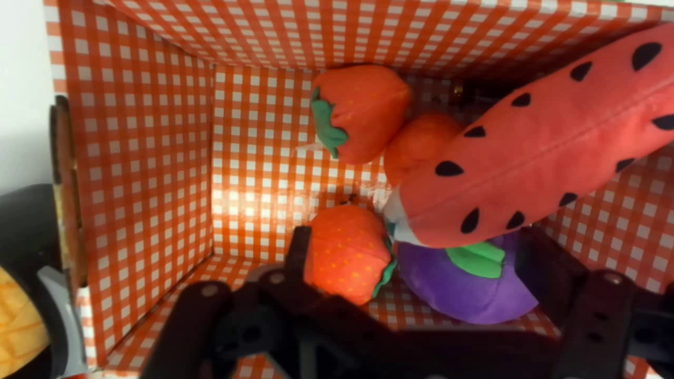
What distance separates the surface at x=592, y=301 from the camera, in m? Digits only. 0.098
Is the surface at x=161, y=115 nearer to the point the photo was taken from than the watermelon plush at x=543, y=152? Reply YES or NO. NO.
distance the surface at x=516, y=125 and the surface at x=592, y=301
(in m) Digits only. 0.076
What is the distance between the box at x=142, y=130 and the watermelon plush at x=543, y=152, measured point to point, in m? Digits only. 0.180
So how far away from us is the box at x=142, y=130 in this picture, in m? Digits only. 0.191
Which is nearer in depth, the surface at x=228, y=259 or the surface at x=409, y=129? surface at x=409, y=129
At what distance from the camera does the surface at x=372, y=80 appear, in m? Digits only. 0.196
